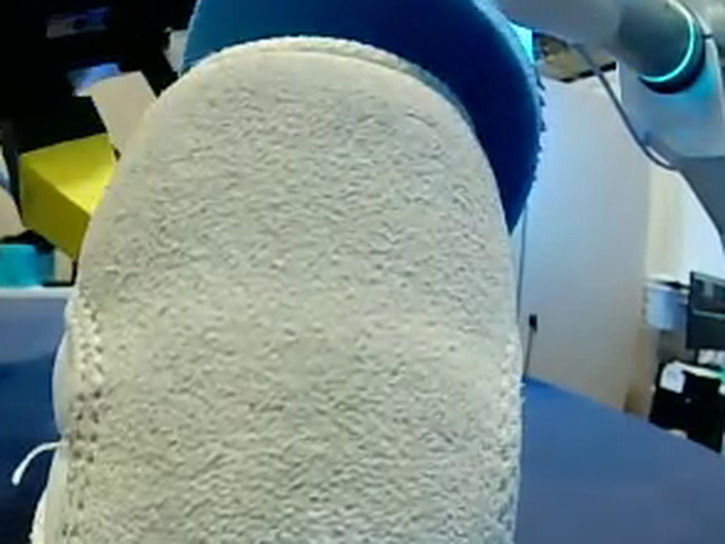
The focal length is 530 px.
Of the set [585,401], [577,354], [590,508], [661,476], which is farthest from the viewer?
[577,354]

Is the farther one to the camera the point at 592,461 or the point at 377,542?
the point at 592,461

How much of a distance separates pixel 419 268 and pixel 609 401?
10.070ft

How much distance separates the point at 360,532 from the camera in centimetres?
5.0

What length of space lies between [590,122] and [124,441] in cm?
298.3

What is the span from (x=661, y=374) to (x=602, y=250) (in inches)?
28.15

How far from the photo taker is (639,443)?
32.5 centimetres

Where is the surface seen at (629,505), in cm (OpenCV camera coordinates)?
(14.2, 10.9, 22.3)

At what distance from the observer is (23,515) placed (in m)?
0.152

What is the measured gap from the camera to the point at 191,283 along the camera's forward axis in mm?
58

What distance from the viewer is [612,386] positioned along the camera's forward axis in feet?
8.820

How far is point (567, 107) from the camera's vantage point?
2570 mm

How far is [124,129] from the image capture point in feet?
7.126

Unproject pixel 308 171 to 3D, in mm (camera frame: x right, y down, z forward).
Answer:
(-6, -12, 63)

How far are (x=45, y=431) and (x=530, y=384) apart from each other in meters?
0.416

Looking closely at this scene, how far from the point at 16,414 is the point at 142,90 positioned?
7.465ft

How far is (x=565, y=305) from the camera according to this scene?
2.591 meters

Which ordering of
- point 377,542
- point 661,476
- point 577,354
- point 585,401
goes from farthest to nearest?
1. point 577,354
2. point 585,401
3. point 661,476
4. point 377,542

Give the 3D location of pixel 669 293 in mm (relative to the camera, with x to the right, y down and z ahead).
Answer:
(1714, 42, 2548)

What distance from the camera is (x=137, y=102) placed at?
2.173m

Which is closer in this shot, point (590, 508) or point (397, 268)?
point (397, 268)

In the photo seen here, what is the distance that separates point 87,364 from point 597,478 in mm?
281

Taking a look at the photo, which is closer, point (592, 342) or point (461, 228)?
point (461, 228)
